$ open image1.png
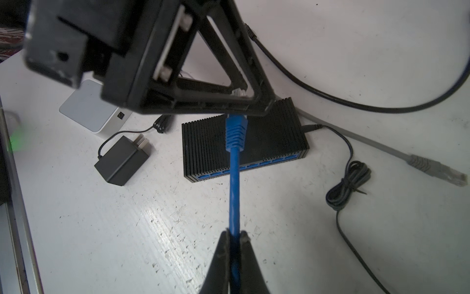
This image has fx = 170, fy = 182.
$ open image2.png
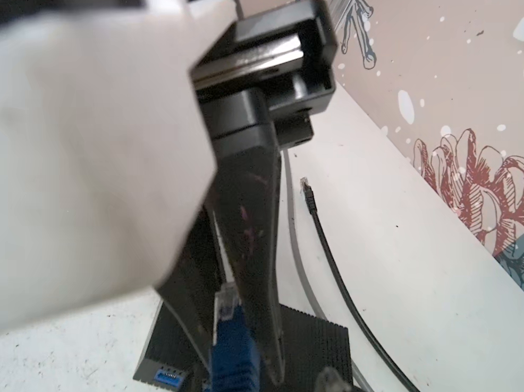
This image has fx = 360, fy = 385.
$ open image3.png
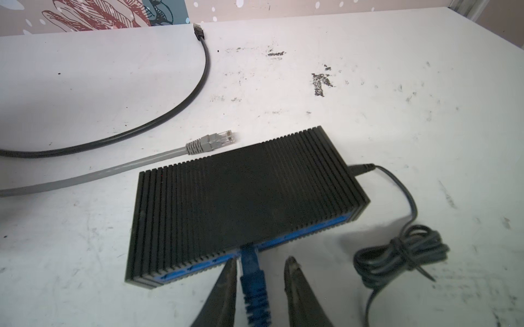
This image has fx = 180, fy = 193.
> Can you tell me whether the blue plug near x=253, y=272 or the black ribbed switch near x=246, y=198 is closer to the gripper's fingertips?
The blue plug
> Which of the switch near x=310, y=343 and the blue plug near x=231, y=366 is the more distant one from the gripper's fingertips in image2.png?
The switch
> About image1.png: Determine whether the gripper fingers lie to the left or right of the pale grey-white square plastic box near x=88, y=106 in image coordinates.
Right
